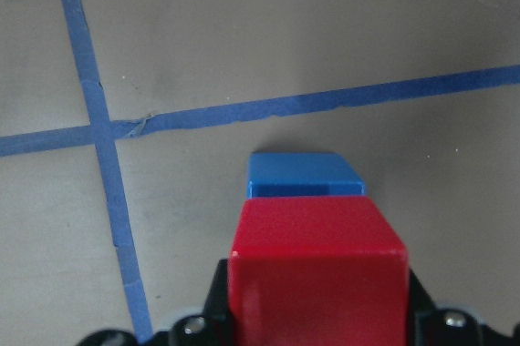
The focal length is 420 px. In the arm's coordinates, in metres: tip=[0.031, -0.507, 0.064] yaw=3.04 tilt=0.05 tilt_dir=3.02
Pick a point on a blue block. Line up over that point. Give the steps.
Blue block: pixel (278, 175)
Going straight down, the gripper lands at: (310, 279)
Gap right in the picture ≈ -0.010 m
Gap up in the picture ≈ 0.034 m
Picture right, in the arm's axes = (cos(yaw), sin(yaw)) = (cos(3.04), sin(3.04)) = (-0.995, 0.101)
Picture up, in the arm's axes = (-sin(yaw), cos(yaw)) = (-0.101, -0.995)
Move = gap right × picture right + gap up × picture up = -0.010 × (-0.995, 0.101) + 0.034 × (-0.101, -0.995) = (0.007, -0.035) m
Goal = tip + move = (0.031, -0.507) + (0.007, -0.035) = (0.038, -0.542) m
Distance to move = √(0.007² + (-0.035)²) = 0.036 m
Already lined up (within 0.02 m)? 0.036 ≥ 0.02, so no
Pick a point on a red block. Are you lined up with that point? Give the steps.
Red block: pixel (318, 270)
Going straight down, the gripper lands at: (310, 279)
Gap right in the picture ≈ -0.002 m
Gap up in the picture ≈ 0.021 m
Picture right, in the arm's axes = (cos(yaw), sin(yaw)) = (cos(3.04), sin(3.04)) = (-0.995, 0.101)
Picture up, in the arm's axes = (-sin(yaw), cos(yaw)) = (-0.101, -0.995)
Move = gap right × picture right + gap up × picture up = -0.002 × (-0.995, 0.101) + 0.021 × (-0.101, -0.995) = (0.000, -0.021) m
Goal = tip + move = (0.031, -0.507) + (0.000, -0.021) = (0.031, -0.528) m
Distance to move = √(0.000² + (-0.021)²) = 0.021 m
Lined up (within 0.02 m)? 0.021 ≥ 0.02, so no
